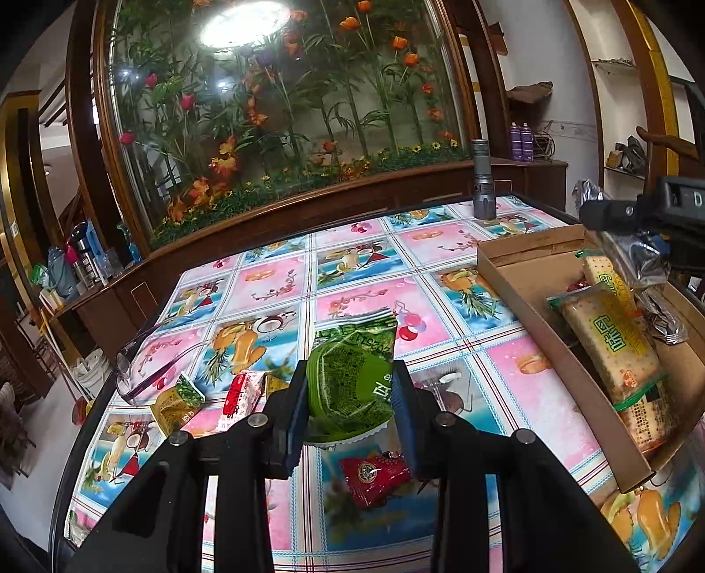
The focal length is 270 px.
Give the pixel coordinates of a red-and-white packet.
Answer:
(240, 399)

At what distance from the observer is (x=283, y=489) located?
0.147 meters

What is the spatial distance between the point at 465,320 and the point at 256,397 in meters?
0.204

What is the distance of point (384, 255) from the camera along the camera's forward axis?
1.350 feet

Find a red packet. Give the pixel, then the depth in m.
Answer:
(375,476), 0.136 m

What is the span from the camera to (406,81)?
1.026m

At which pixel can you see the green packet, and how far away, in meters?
(353, 375), 0.103 meters

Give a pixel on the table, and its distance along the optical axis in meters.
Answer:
(273, 282), 0.417 meters

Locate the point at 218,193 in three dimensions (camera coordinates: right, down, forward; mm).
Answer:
(-626, -484, 1098)

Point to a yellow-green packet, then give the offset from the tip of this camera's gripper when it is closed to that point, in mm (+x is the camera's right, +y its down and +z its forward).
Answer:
(176, 403), offset (-161, 64, 67)

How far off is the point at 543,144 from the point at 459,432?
5.894ft

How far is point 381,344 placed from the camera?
108mm

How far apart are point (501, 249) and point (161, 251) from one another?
54.44 inches

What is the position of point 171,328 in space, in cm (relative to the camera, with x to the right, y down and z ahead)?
(-29.2, 5.1, 36.7)

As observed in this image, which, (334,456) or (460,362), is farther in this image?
(460,362)

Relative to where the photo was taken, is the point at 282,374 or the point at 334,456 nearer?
the point at 334,456

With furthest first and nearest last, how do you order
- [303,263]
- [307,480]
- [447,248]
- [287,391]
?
[303,263]
[447,248]
[307,480]
[287,391]

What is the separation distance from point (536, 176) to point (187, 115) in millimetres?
1807

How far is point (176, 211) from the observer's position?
1.090m

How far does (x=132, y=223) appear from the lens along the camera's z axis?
39.20 inches

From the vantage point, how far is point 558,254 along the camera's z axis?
11.93 inches

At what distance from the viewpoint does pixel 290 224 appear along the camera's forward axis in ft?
3.917
